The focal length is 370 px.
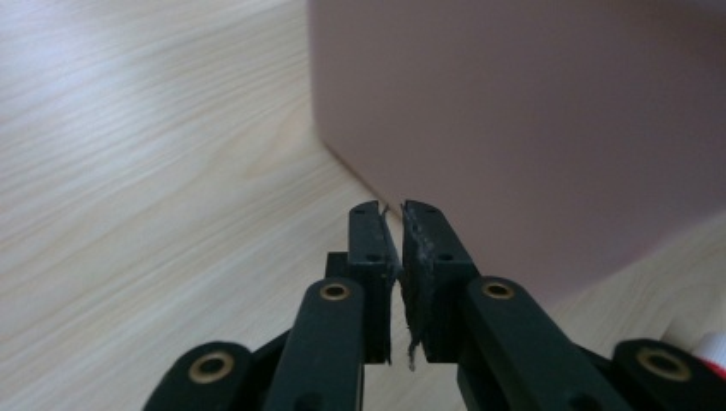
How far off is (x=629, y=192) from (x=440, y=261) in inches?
1.60

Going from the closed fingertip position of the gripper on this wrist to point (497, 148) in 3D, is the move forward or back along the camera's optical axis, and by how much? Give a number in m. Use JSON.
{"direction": "back", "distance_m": 0.020}

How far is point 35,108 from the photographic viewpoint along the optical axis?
193 mm

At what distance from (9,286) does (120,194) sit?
0.052 meters

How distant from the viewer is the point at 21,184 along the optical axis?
16.8 cm

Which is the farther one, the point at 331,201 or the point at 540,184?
the point at 331,201

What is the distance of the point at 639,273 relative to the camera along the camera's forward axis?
0.569 ft

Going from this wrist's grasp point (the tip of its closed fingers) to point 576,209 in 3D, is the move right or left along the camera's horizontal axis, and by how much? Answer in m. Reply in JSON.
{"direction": "right", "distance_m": 0.040}

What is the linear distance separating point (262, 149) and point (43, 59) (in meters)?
0.146

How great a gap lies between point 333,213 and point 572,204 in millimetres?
110

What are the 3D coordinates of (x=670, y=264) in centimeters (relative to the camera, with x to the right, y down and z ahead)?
(14.8, 2.8, 17.8)

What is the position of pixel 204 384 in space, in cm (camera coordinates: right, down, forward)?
(-2.3, 2.6, 5.3)

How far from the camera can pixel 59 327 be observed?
0.451 feet

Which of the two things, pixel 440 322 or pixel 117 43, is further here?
pixel 117 43

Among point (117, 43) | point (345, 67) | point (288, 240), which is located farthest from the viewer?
point (117, 43)

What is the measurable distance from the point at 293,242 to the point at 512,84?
115 mm

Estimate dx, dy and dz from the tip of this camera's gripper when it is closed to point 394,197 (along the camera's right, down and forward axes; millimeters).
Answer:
(5, -11, 59)

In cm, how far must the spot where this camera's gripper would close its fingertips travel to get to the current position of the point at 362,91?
6.4

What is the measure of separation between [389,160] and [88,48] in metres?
0.202

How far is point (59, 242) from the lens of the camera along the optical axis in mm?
155

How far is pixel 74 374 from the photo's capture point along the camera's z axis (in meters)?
0.130

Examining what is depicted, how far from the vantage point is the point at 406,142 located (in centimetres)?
13.6

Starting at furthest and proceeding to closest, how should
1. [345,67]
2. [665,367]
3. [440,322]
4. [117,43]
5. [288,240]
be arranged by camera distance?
1. [117,43]
2. [288,240]
3. [345,67]
4. [440,322]
5. [665,367]

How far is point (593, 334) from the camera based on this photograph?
0.510ft

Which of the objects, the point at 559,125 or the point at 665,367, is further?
the point at 559,125

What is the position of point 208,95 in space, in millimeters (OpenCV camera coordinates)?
(-88, -63, 211)

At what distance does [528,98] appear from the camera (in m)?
0.080
